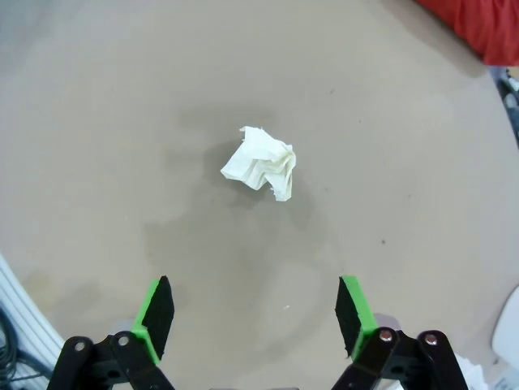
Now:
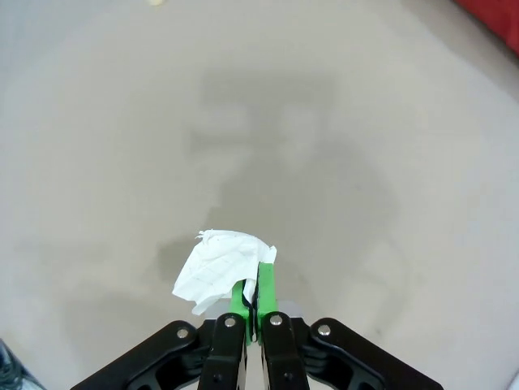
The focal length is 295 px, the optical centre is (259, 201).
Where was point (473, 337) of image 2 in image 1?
[454, 258]
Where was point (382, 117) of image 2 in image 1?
[372, 77]
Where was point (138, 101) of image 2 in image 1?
[209, 53]
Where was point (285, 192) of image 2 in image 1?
[312, 121]
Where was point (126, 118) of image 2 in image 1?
[199, 64]
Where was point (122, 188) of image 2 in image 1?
[191, 115]
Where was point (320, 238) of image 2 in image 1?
[336, 156]
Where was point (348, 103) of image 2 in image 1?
[351, 67]
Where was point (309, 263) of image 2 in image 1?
[329, 175]
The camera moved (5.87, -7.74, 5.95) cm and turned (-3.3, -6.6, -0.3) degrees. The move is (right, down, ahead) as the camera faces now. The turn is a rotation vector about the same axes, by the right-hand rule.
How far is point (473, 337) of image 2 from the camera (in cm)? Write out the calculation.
In image 1: (454, 258)
Lens distortion: too large to triangulate
Depth by eye ≈ 20.6 cm
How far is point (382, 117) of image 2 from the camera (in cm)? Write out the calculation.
In image 1: (372, 77)
Lens distortion: too large to triangulate
Depth by eye ≈ 16.6 cm
